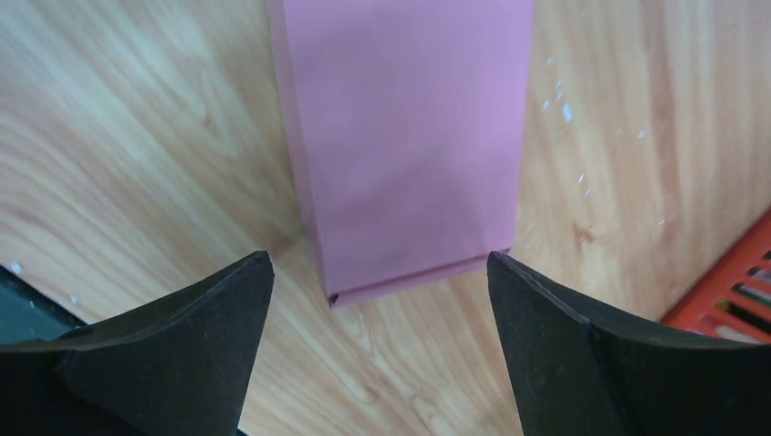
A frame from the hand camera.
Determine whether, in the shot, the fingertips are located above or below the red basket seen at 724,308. Above
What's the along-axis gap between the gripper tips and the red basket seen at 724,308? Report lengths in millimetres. 37 mm
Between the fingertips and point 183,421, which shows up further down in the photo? Point 183,421
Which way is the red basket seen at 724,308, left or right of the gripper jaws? Right
